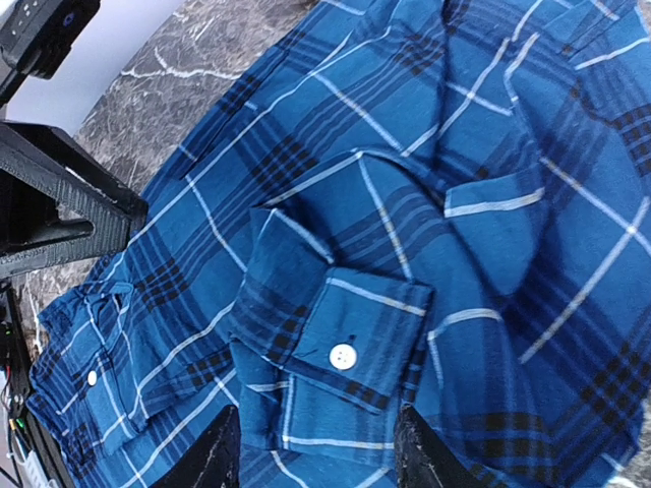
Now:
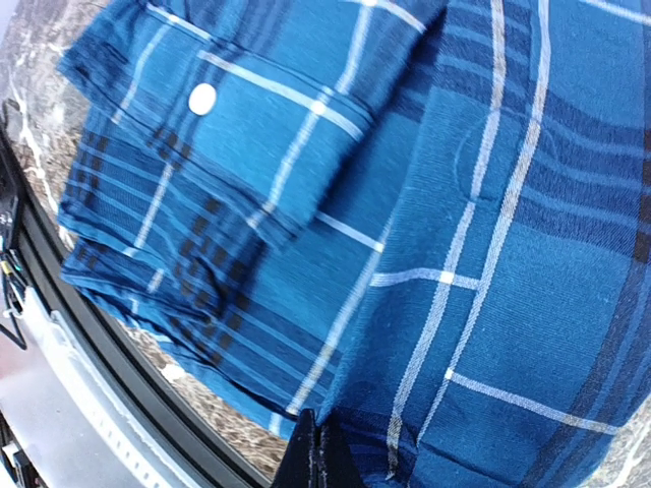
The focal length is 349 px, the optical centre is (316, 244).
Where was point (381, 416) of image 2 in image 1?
out of view
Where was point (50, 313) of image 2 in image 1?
[48, 480]
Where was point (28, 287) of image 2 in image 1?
[32, 450]
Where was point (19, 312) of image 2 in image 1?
[21, 461]
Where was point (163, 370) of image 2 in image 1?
out of view
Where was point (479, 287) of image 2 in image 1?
out of view
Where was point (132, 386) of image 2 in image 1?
out of view
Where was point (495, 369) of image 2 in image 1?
out of view
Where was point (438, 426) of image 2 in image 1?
out of view
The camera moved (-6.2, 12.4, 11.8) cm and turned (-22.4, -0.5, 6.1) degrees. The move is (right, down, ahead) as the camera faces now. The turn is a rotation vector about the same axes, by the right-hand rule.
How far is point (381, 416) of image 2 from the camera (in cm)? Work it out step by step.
In image 1: out of view, so can't triangulate
Depth ≈ 11.2 cm
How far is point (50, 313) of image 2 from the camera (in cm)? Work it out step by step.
In image 1: (48, 480)
Lens distortion: too large to triangulate
Depth ≈ 23.2 cm
